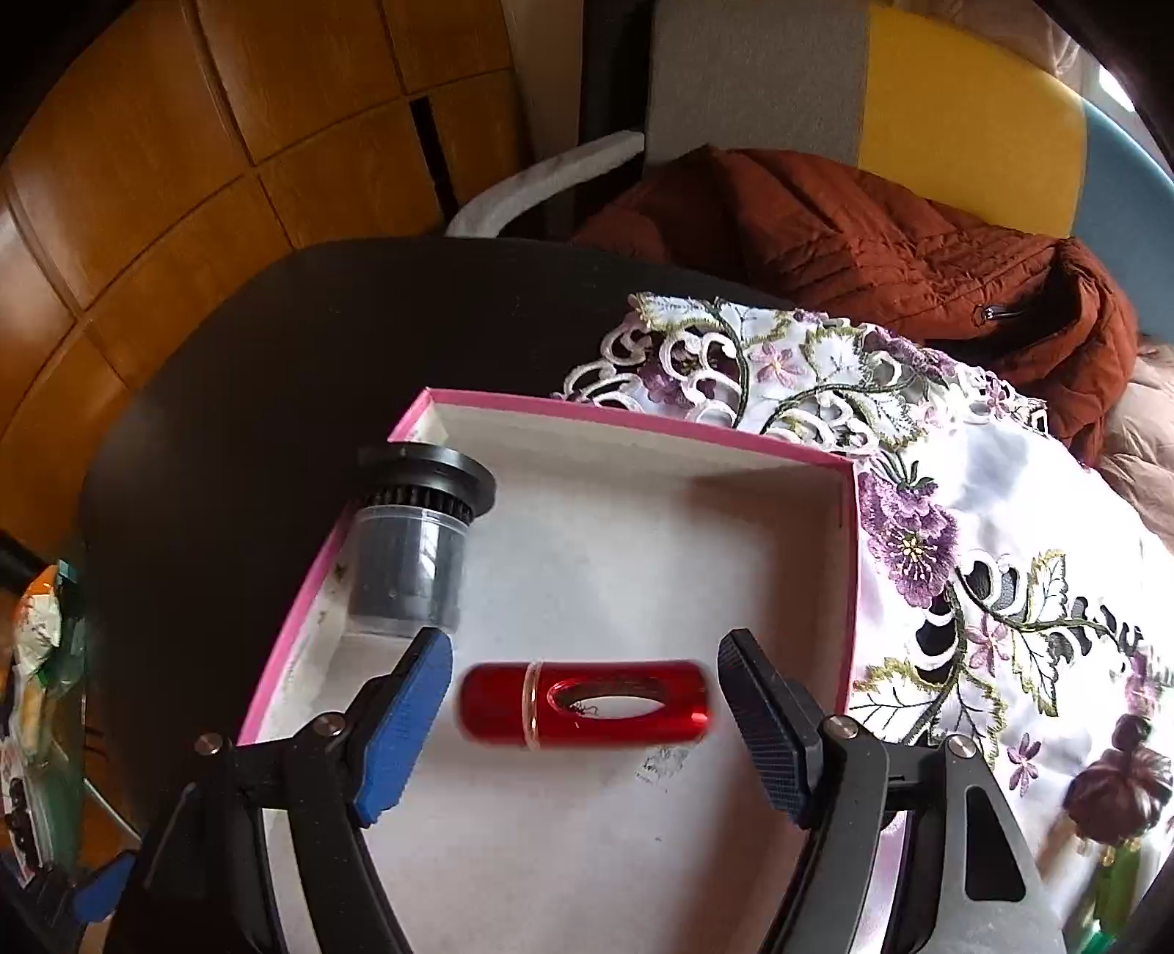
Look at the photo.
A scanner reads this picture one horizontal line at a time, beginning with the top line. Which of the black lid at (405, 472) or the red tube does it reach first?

the black lid

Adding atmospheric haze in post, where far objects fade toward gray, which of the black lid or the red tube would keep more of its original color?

the red tube

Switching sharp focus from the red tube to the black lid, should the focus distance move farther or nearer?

farther

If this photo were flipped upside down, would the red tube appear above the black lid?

yes

